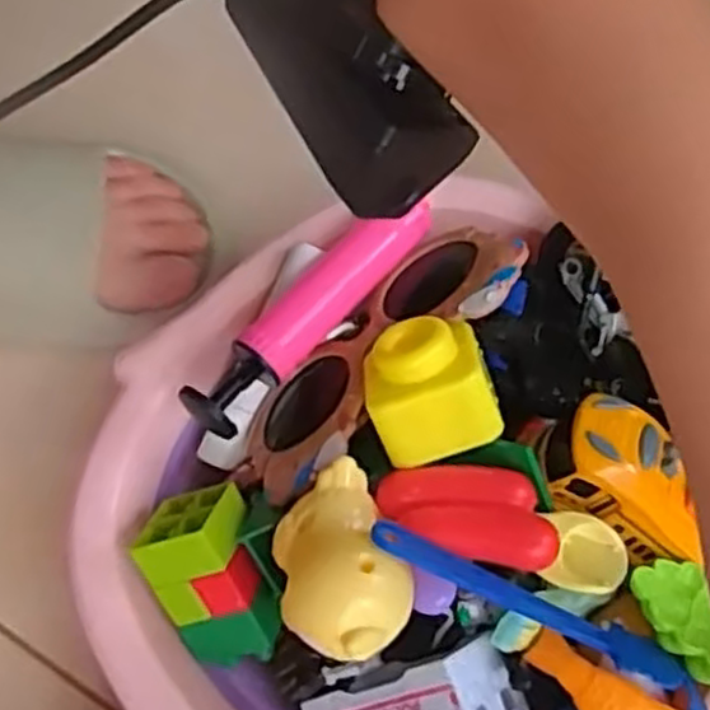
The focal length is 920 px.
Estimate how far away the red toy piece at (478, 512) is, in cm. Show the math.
Opposite edges: (375, 497), (559, 537)
True span ≈ 6.7 cm
Span in the image = √((559 − 375)² + (537 − 497)²) = 188 px
Depth = focal length × true span / span in the image = 920 × 6.7 / 188 = 32.8 cm
